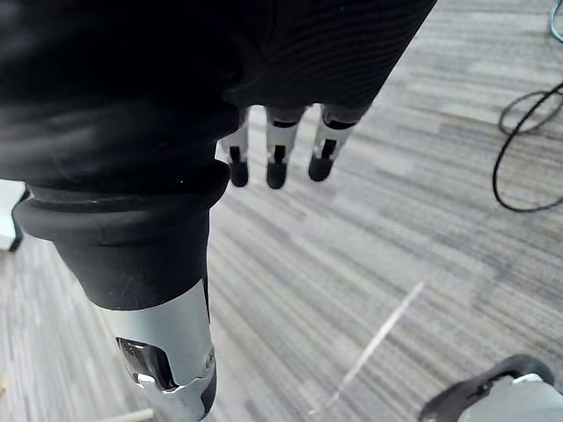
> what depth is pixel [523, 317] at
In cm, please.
40.5 centimeters
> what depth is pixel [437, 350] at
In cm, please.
44.6 centimeters
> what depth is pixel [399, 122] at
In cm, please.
62.7 centimeters
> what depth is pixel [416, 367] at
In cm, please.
45.2 centimeters
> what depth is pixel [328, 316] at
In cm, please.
55.8 centimeters
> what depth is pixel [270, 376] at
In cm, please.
57.9 centimeters
